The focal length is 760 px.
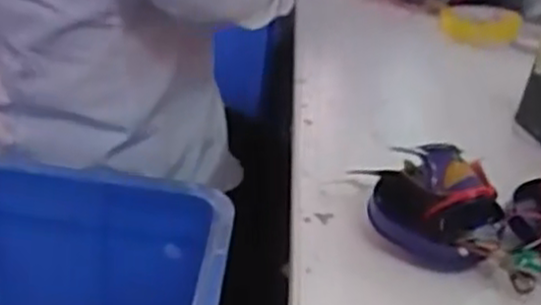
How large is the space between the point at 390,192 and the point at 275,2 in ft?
1.253

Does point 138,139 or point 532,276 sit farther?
point 138,139

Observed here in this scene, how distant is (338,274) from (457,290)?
0.091 m

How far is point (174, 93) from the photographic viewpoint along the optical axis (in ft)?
2.918

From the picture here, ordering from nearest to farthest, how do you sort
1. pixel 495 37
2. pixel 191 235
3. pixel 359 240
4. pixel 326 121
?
pixel 359 240, pixel 191 235, pixel 326 121, pixel 495 37

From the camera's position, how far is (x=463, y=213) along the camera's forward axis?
593 mm

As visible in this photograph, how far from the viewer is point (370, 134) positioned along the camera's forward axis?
2.580 ft

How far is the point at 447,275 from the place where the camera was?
58.2 cm

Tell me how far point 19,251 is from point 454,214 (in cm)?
40.0

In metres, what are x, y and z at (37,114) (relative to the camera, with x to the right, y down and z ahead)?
(-0.261, -0.042, 0.862)

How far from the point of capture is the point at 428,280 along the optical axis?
577mm

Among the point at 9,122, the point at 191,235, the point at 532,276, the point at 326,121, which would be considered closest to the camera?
the point at 532,276

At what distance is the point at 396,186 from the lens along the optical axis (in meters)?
0.616

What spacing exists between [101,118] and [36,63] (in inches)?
3.51

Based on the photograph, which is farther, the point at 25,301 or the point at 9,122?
the point at 9,122

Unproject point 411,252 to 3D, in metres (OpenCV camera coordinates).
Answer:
(0.112, 0.079, 0.594)

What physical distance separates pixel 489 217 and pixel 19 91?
53.3 cm

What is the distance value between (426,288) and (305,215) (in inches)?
4.66

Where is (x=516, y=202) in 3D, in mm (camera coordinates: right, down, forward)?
(214, 43, 652)

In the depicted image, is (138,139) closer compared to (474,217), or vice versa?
(474,217)

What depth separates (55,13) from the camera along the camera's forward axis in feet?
2.594

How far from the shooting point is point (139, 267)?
0.707 metres

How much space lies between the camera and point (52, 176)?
2.220ft
